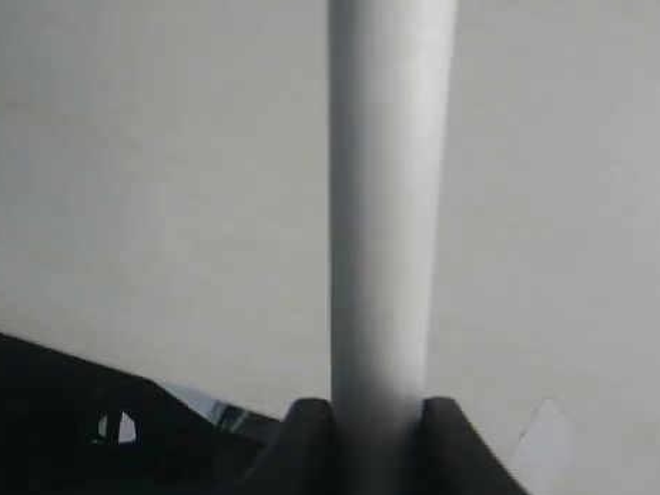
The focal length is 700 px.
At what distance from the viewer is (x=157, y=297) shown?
0.758 feet

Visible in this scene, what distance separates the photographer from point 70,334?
0.238 meters

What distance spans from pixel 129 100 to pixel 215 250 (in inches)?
2.00

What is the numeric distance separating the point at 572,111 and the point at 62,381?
0.187 metres

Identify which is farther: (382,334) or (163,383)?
(163,383)

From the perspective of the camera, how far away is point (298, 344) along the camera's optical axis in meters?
0.234

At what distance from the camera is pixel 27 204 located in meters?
0.220

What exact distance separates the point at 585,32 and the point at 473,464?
0.136m

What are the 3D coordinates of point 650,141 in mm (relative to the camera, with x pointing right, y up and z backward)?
(91, 30, -196)

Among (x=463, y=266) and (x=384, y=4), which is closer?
(x=384, y=4)

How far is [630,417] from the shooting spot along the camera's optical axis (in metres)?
0.236

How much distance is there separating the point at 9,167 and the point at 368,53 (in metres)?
0.172

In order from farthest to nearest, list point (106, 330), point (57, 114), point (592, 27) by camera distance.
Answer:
point (106, 330), point (57, 114), point (592, 27)

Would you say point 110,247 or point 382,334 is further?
point 110,247

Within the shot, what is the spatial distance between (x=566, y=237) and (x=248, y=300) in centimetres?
10.2

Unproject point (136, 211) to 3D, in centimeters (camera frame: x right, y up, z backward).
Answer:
(-5.9, 1.1, -21.9)

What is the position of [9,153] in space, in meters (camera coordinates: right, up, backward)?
(-0.093, 0.027, -0.213)

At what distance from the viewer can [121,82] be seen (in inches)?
7.92

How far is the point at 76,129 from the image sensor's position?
0.684ft

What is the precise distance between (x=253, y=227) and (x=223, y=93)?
0.136 ft

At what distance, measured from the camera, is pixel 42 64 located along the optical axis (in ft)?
0.659

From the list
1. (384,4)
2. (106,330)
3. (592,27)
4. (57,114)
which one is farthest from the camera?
(106,330)

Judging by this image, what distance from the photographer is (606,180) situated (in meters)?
0.201
